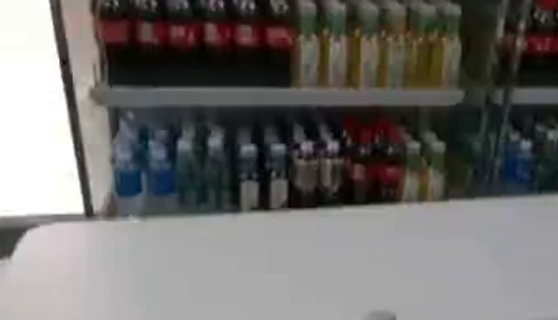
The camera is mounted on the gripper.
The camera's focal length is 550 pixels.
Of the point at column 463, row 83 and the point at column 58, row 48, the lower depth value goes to the point at column 58, row 48.
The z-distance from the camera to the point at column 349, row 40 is 1.3 metres.
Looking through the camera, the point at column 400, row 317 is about 0.4 metres away.
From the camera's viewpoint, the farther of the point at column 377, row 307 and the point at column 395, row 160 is the point at column 395, row 160.
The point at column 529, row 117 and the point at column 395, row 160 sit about 0.5 metres from each other.
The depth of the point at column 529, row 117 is 1.6 metres.
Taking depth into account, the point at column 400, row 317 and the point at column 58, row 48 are 1.0 metres apart.
